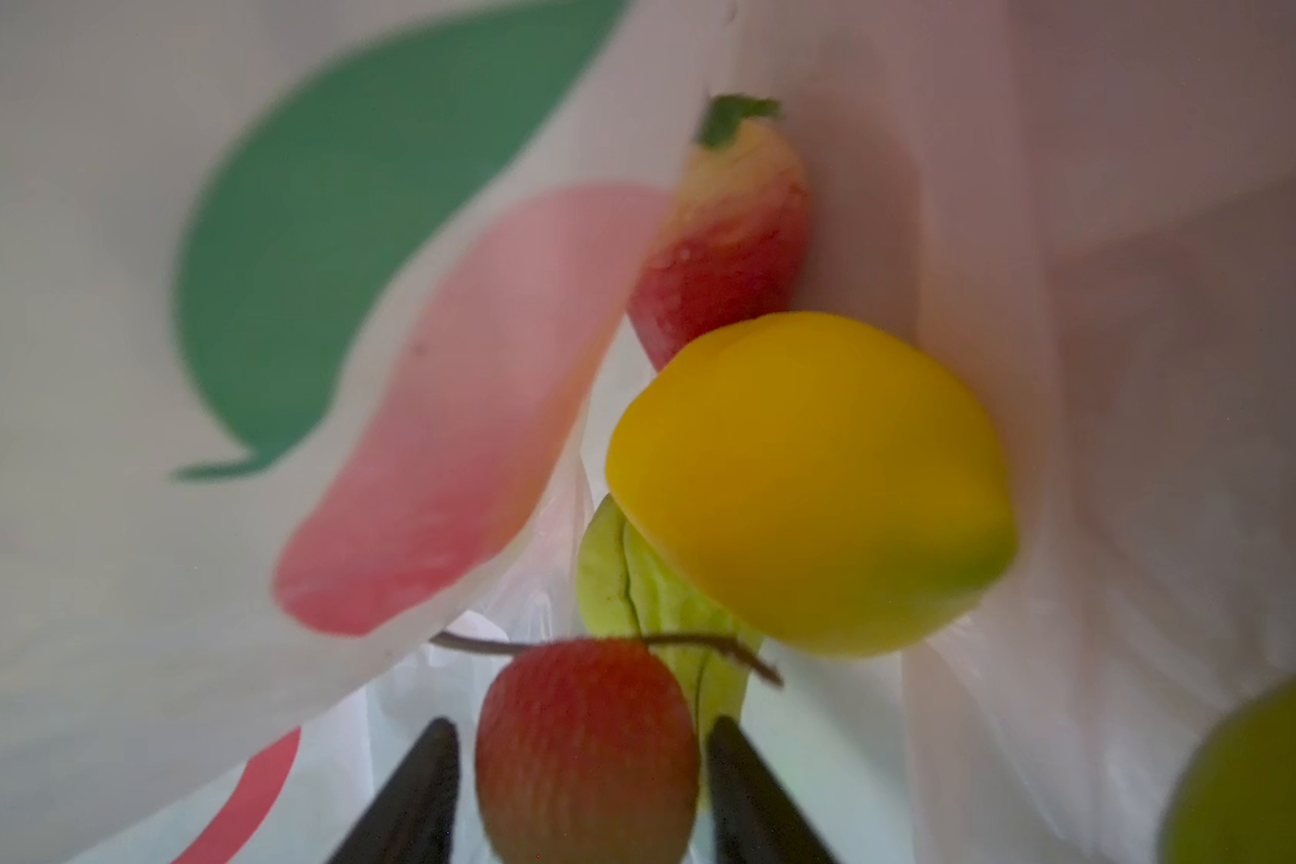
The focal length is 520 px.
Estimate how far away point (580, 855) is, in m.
0.086
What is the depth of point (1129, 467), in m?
0.085
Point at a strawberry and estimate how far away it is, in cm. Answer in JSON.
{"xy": [727, 254], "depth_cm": 11.4}
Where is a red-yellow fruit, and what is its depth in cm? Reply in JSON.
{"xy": [589, 743], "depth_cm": 9.0}
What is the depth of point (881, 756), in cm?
15.5
